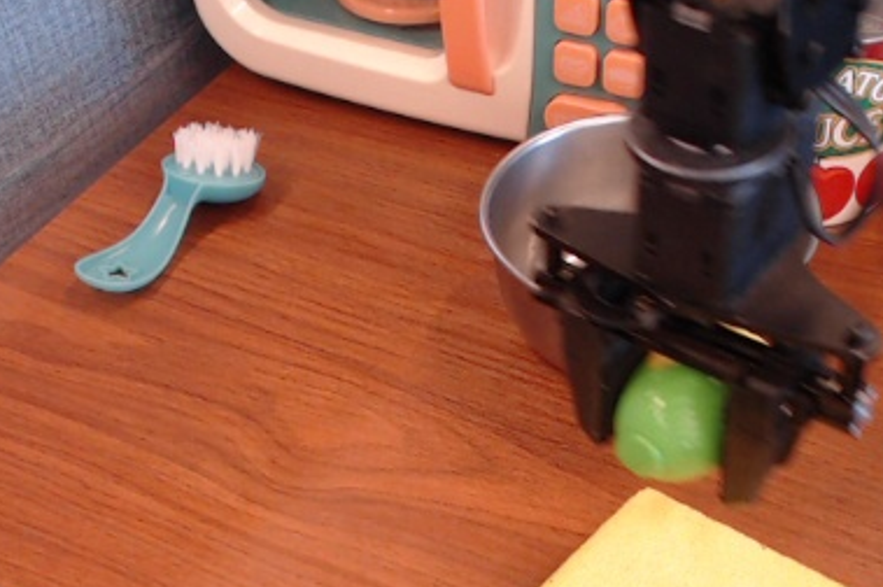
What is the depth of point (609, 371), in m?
0.403
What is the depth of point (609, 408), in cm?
41.3
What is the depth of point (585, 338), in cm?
39.3
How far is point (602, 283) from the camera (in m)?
0.389
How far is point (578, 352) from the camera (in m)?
0.398
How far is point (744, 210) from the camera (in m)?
0.343
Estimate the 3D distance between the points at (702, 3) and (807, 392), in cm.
10.6
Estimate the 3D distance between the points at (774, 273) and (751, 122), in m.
0.055
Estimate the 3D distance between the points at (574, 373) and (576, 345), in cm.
1.1
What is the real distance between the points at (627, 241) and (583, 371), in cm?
4.0
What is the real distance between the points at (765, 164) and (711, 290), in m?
0.039
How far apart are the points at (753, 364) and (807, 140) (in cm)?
5.9
